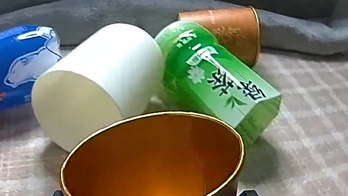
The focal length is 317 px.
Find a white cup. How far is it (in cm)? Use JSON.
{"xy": [106, 81], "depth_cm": 18.6}
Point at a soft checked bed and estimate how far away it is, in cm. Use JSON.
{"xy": [341, 164], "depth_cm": 25.5}
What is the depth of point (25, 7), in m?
0.318
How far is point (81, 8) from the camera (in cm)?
32.5
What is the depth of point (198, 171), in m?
0.148
